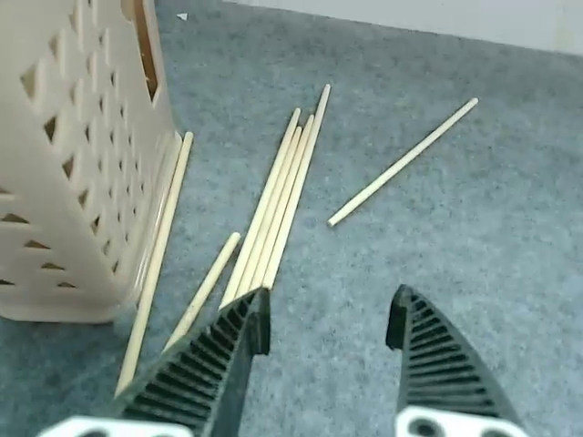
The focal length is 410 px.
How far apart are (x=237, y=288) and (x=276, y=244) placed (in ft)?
0.11

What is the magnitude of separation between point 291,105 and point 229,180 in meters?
0.09

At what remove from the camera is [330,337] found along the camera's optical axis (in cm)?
20.1

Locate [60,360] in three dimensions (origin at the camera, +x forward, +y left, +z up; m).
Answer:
(0.183, 0.107, -0.063)

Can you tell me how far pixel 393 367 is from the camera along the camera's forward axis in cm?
19.5

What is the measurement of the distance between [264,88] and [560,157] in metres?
0.23

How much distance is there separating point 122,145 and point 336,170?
13.8 centimetres

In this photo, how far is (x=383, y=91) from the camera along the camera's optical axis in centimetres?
33.5

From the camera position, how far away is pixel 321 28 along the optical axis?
15.29 inches

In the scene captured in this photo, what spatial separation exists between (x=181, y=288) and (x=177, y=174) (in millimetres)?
79

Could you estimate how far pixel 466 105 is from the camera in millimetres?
333

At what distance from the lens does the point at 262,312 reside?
116 mm

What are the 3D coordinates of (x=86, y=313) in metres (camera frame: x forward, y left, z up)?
(0.190, 0.099, -0.044)

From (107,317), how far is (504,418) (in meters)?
0.17

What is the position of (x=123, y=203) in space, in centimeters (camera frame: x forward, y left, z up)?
(18.2, 7.8, 0.7)

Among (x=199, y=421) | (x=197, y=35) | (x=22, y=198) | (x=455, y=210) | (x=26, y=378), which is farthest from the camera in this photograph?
(x=197, y=35)

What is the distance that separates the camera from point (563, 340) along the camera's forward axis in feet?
0.70

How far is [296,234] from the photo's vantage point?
0.24 metres

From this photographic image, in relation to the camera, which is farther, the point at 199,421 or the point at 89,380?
the point at 89,380

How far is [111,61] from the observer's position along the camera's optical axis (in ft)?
0.53

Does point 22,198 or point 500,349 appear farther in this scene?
point 500,349

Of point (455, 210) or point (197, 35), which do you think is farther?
point (197, 35)

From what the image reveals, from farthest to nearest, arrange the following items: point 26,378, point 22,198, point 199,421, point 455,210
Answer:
1. point 455,210
2. point 26,378
3. point 22,198
4. point 199,421
